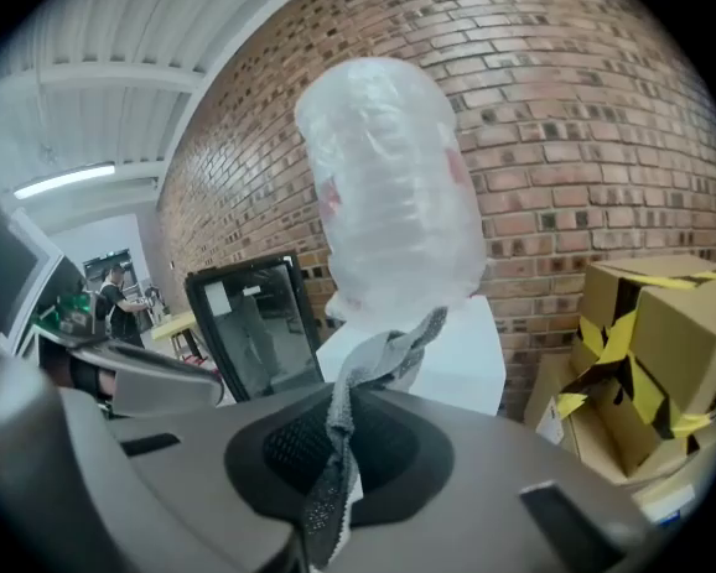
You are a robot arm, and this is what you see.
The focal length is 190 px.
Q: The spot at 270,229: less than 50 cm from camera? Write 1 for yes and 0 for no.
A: 0
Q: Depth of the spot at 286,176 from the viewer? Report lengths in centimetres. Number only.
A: 67.1
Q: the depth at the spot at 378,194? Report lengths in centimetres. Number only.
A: 22.2
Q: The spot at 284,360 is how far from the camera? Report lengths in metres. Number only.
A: 0.672
